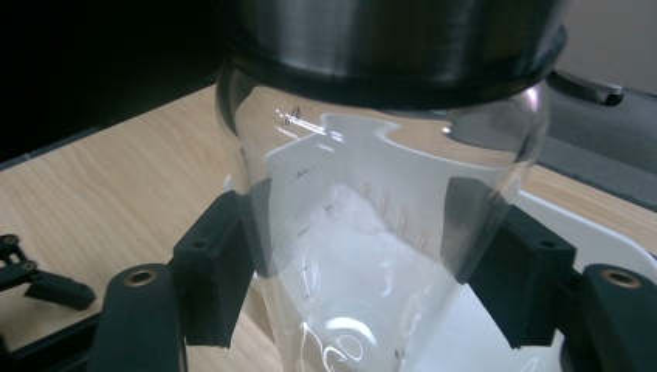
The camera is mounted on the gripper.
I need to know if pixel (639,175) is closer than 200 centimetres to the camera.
Yes
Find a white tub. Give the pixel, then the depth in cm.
(574,233), 20 centimetres
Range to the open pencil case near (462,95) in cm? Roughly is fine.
I don't see an open pencil case.
